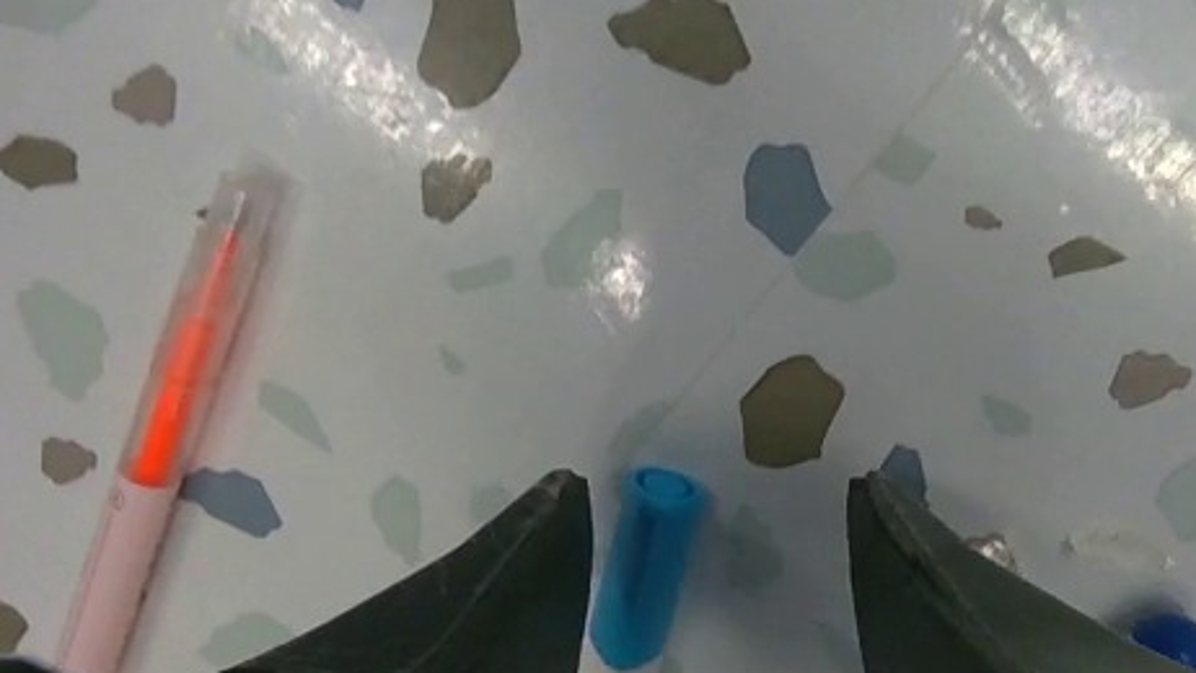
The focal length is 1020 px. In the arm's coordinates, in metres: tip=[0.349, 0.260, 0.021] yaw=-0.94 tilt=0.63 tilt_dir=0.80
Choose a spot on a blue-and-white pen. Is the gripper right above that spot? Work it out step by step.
Blue-and-white pen: pixel (643, 573)
Spot straight below the gripper: (723, 468)
Offset right in the image ≈ -0.012 m
Offset up in the image ≈ -0.016 m
Image right, in the arm's axes = (cos(yaw), sin(yaw)) = (cos(-0.94), sin(-0.94)) = (0.590, -0.808)
Image up, in the arm's axes = (-sin(yaw), cos(yaw)) = (0.808, 0.590)
Move = offset right × image right + offset up × image up = -0.012 × (0.590, -0.808) + (-0.016) × (0.808, 0.590) = (-0.020, 0.000) m
Goal = tip + move = (0.349, 0.260) + (-0.020, 0.000) = (0.329, 0.260) m
Distance to move = √((-0.020)² + 0.000²) = 0.02000 m
Lined up (within 0.02 m)? 0.02000 ≥ 0.02, so no
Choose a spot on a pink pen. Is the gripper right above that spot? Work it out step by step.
Pink pen: pixel (223, 262)
Spot straight below the gripper: (723, 468)
Offset right in the image ≈ -0.079 m
Offset up in the image ≈ 0.031 m
Image right, in the arm's axes = (cos(yaw), sin(yaw)) = (cos(-0.94), sin(-0.94)) = (0.590, -0.808)
Image up, in the arm's axes = (-sin(yaw), cos(yaw)) = (0.808, 0.590)
Move = offset right × image right + offset up × image up = -0.079 × (0.590, -0.808) + 0.031 × (0.808, 0.590) = (-0.022, 0.082) m
Goal = tip + move = (0.349, 0.260) + (-0.022, 0.082) = (0.327, 0.342) m
Distance to move = √((-0.022)² + 0.082²) = 0.085 m
Lined up (within 0.02 m)? 0.085 ≥ 0.02, so no
